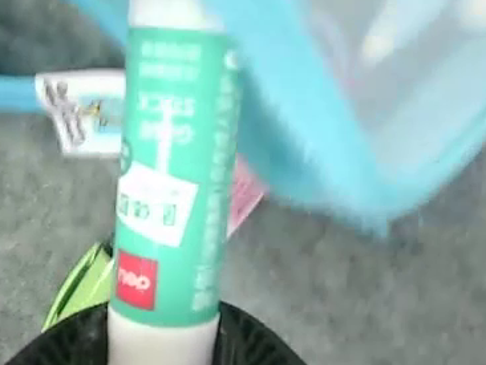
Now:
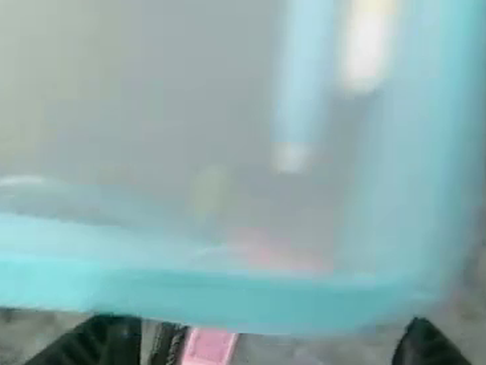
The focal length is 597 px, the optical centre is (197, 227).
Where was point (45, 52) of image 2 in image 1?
out of view
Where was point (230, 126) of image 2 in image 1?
out of view
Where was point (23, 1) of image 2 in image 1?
out of view
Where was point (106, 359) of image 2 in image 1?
on the gripper
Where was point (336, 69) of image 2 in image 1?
out of view
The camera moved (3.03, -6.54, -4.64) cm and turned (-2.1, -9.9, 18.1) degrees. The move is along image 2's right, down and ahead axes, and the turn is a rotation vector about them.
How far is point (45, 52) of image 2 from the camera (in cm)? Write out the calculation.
Match in image 1: out of view, so can't triangulate
Estimated depth ≈ 15.9 cm
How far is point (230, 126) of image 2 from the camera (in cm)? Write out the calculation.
Match in image 1: out of view, so can't triangulate
Estimated depth ≈ 16.7 cm
